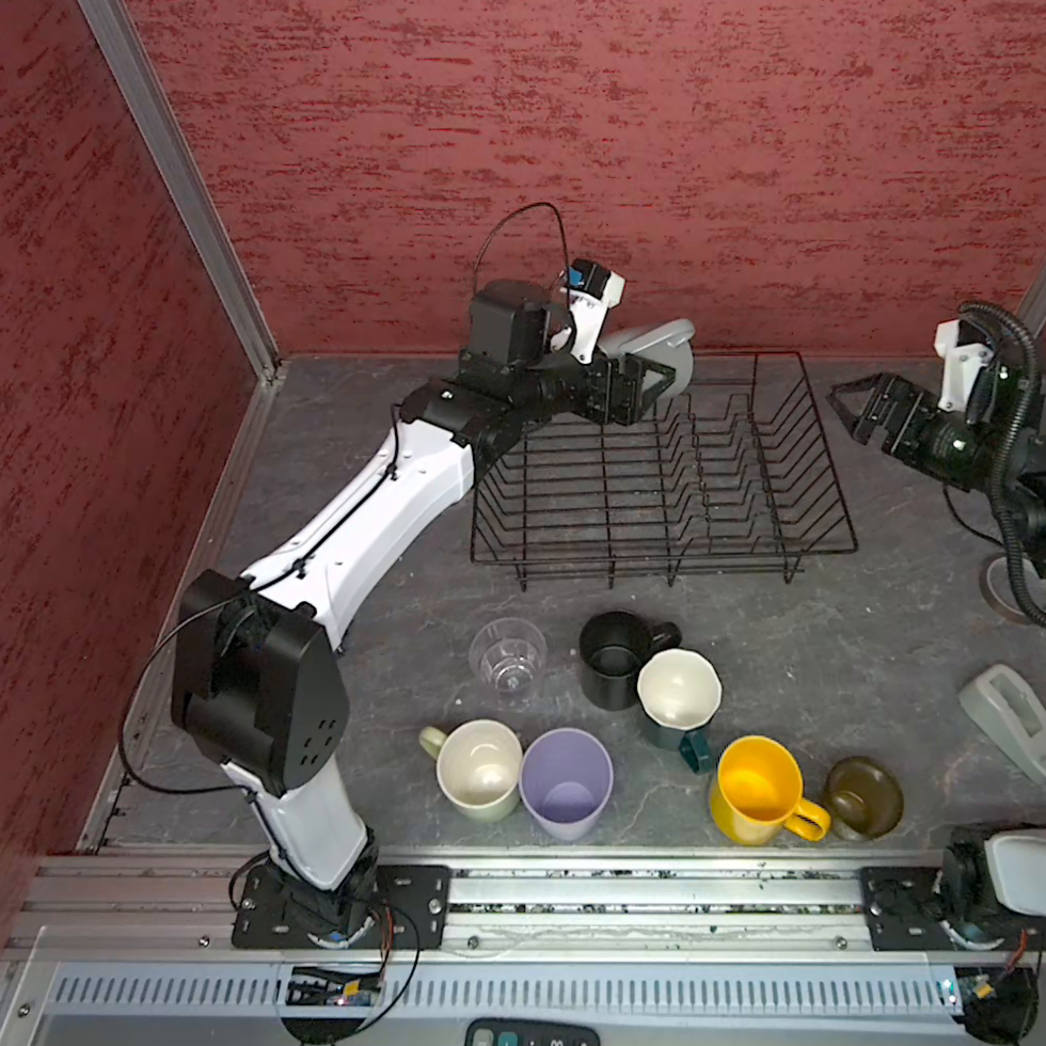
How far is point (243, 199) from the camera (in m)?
1.048
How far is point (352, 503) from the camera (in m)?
0.529
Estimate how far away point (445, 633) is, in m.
0.945
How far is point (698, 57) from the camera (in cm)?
89.3
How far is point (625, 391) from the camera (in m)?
0.722
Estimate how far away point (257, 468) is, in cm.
111.8
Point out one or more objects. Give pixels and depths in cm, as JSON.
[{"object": "clear glass cup", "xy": [508, 658], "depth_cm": 91.5}]
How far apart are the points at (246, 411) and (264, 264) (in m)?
0.245
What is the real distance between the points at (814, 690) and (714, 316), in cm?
57.8
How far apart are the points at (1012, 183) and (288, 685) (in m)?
1.050
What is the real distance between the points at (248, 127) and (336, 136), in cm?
11.2
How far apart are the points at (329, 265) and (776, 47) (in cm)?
67.9
